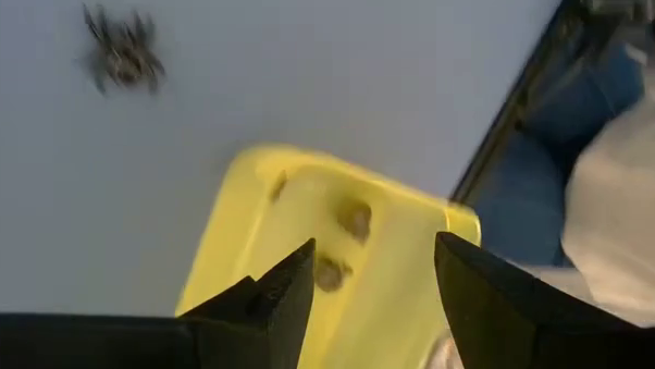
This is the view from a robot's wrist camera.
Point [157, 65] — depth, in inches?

6 inches

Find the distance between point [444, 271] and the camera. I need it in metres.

0.10 metres

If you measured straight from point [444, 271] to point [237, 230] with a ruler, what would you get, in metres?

0.11 metres

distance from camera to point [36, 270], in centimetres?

15 centimetres

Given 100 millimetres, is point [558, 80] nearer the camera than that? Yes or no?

no

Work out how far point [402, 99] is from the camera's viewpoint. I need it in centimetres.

22 centimetres

